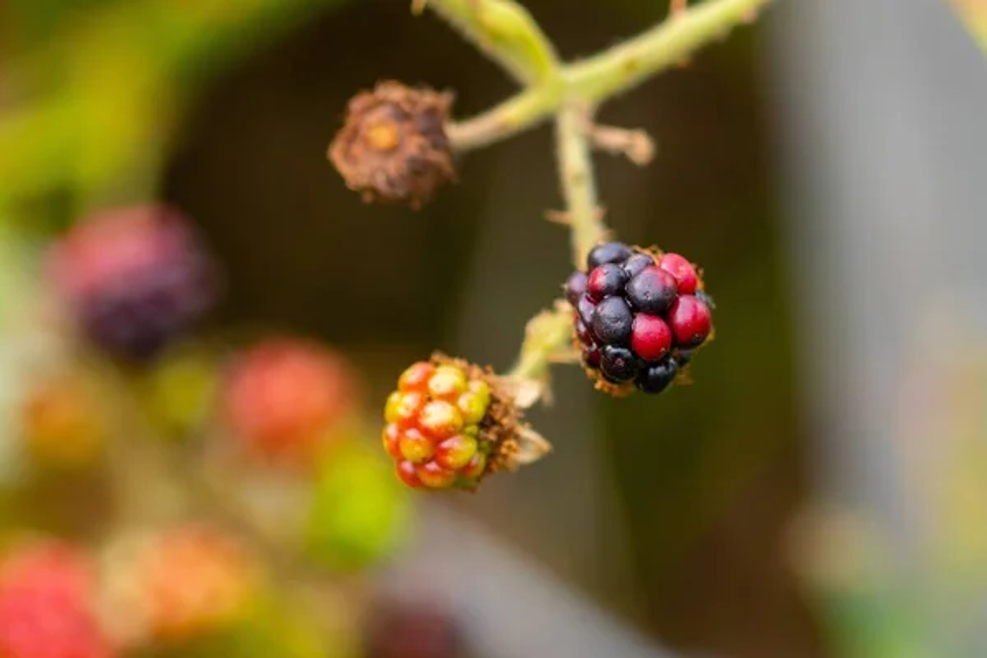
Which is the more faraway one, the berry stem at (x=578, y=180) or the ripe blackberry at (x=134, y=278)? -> The ripe blackberry
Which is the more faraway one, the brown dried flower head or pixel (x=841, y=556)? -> Pixel (x=841, y=556)
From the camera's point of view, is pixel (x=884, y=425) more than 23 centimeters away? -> Yep
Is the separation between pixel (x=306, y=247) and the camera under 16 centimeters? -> Nope
